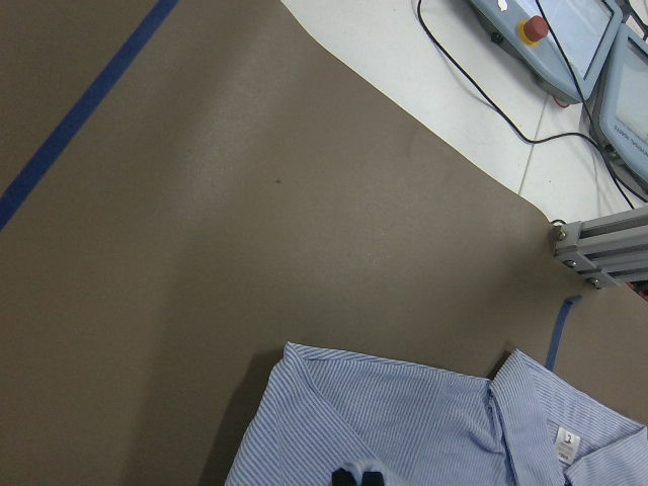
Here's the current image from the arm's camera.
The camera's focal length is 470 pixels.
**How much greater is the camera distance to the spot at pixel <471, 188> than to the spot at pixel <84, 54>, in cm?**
approximately 11.9 centimetres

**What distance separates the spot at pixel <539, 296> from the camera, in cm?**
approximately 40.9 centimetres

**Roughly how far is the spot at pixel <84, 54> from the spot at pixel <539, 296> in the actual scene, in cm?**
approximately 38.7 centimetres

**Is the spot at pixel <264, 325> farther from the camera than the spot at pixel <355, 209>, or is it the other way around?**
the spot at pixel <355, 209>

